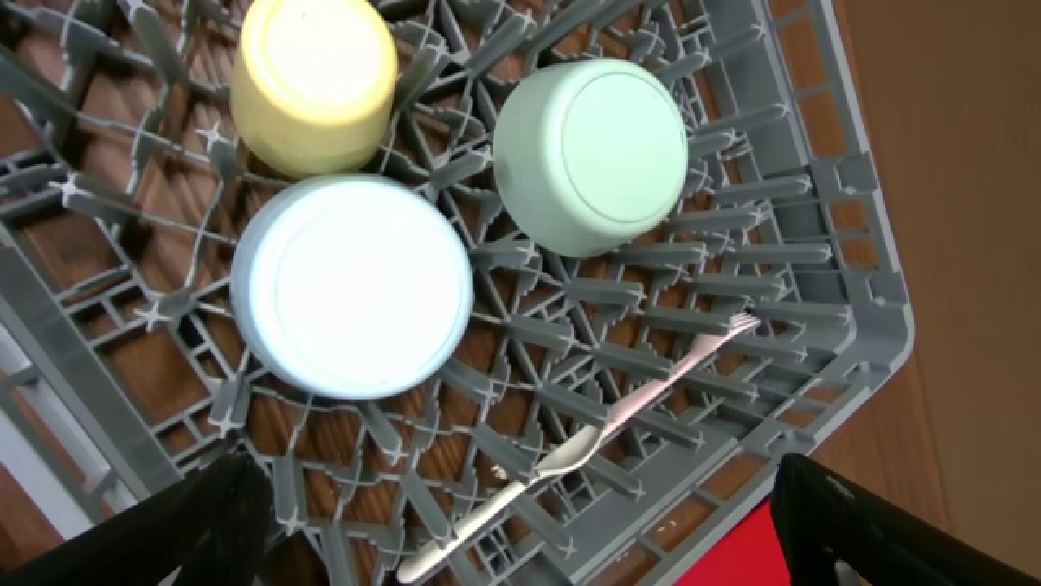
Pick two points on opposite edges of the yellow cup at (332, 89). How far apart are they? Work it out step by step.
True span ≈ 6.7 cm
Edges: (231, 89), (394, 89)
Span in pixels = 394 - 231 = 163 px
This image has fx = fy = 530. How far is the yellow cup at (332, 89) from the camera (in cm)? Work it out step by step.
Distance from the camera = focal length · true span / span in pixels = 530 · 6.7 / 163 = 21.8 cm
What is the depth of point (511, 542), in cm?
37.3
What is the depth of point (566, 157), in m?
0.28
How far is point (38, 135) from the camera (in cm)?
25.2
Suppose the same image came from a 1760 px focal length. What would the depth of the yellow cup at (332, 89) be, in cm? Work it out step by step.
Distance from the camera = focal length · true span / span in pixels = 1760 · 6.7 / 163 = 72.3 cm
